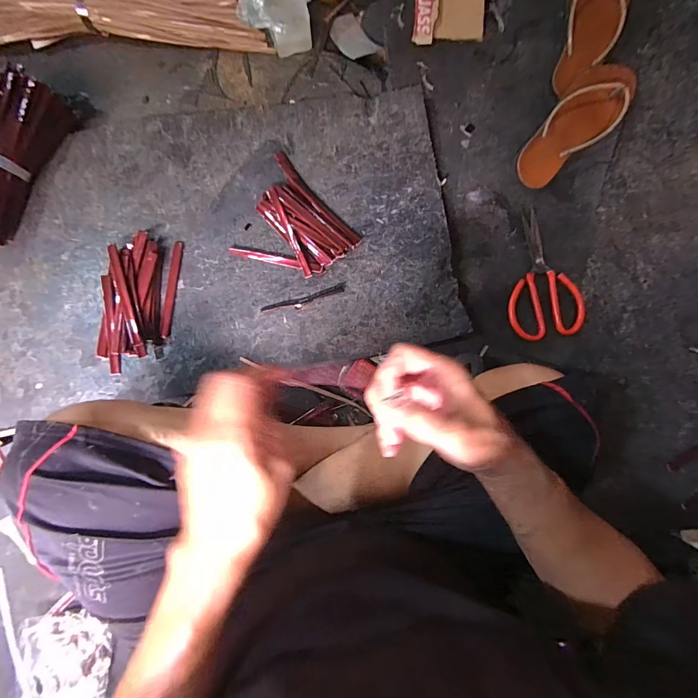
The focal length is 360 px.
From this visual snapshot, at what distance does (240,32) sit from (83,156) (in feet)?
1.06

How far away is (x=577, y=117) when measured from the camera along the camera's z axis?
577 mm

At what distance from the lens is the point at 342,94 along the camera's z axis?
1.840ft

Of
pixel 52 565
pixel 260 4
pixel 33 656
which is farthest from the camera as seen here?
pixel 260 4

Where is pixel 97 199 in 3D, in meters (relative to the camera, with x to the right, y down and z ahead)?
(-0.380, -0.226, 0.542)

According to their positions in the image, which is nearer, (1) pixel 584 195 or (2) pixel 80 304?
(2) pixel 80 304

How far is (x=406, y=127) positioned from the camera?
1.836 ft

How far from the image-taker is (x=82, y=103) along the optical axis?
0.58 meters

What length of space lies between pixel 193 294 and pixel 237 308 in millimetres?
68

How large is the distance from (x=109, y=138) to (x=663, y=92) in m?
0.90

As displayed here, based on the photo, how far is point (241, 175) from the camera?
21.97 inches

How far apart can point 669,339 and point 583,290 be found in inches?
6.20

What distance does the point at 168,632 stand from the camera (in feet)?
0.84

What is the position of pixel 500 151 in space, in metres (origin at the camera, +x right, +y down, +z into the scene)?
(0.253, -0.329, 0.597)

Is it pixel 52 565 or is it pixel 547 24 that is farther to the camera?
pixel 547 24

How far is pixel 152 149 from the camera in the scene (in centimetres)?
54.5

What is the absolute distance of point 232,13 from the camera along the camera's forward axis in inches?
22.77

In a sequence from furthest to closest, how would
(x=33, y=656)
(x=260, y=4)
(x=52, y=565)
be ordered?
(x=260, y=4) → (x=33, y=656) → (x=52, y=565)

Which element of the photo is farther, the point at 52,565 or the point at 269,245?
the point at 269,245

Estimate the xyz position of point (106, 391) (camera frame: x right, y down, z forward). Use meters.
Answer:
(-0.355, 0.062, 0.524)

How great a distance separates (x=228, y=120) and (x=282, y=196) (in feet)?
0.51

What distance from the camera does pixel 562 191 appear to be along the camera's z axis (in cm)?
60.3

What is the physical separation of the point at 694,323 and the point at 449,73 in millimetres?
574
